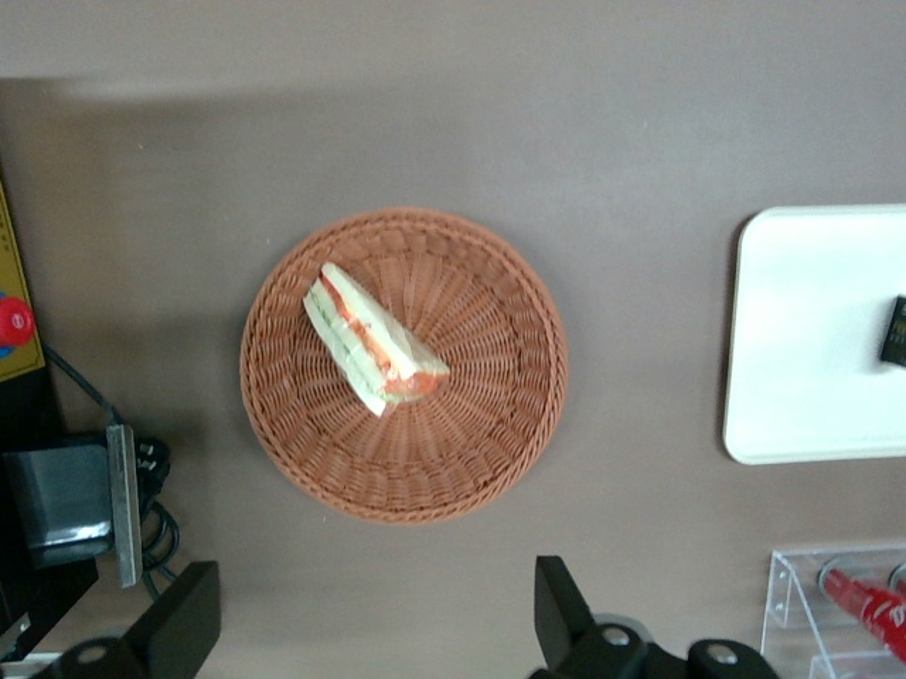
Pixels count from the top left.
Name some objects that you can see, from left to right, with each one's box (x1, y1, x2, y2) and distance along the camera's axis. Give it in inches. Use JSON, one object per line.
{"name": "red emergency stop button", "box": [0, 297, 35, 347], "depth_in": 17.1}
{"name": "brown wicker basket", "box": [241, 208, 568, 523], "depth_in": 20.3}
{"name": "sandwich", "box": [303, 262, 450, 416], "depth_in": 17.6}
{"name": "white tray", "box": [723, 205, 906, 464], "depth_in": 21.9}
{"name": "clear acrylic box", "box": [760, 545, 906, 679], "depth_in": 25.0}

